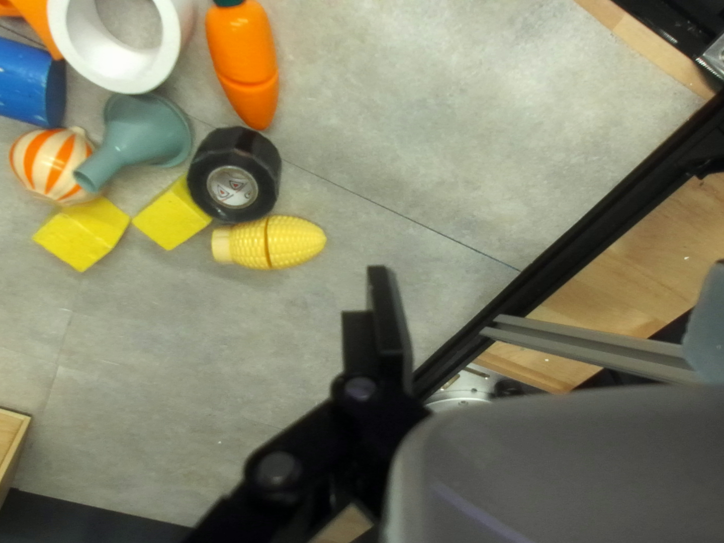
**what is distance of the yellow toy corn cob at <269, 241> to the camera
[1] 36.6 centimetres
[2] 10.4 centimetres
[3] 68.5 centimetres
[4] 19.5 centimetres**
1

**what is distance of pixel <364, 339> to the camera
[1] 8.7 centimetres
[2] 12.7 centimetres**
2

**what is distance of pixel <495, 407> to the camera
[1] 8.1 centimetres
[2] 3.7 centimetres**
1

